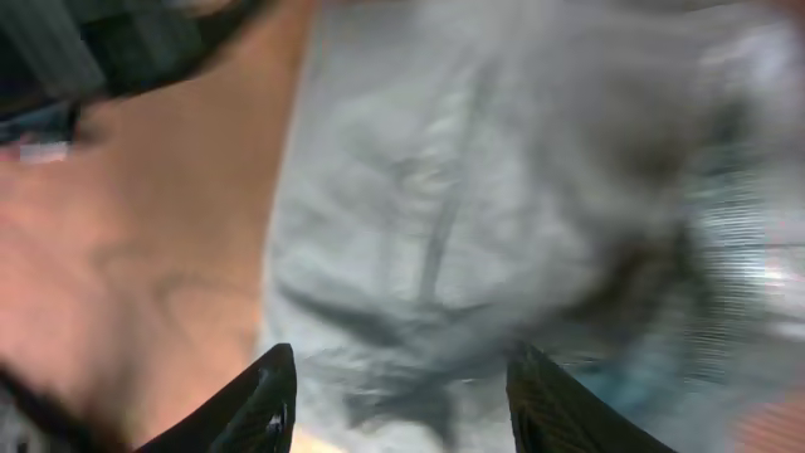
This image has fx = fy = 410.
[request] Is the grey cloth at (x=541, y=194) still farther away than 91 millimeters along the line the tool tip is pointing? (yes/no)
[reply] yes
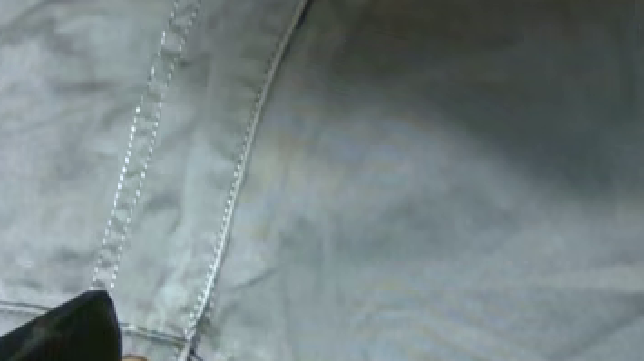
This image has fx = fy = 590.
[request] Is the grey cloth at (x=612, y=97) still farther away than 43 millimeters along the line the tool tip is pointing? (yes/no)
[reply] yes
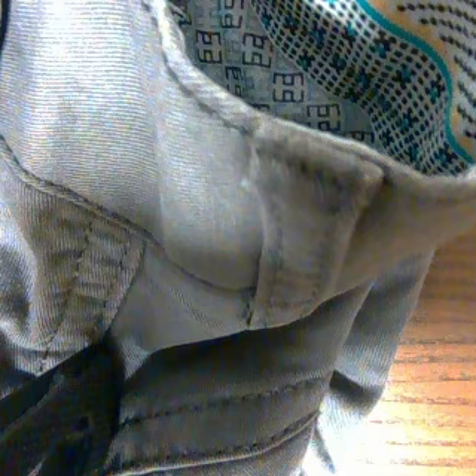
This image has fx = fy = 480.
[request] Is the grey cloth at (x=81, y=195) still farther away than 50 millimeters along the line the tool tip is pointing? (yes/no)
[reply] no
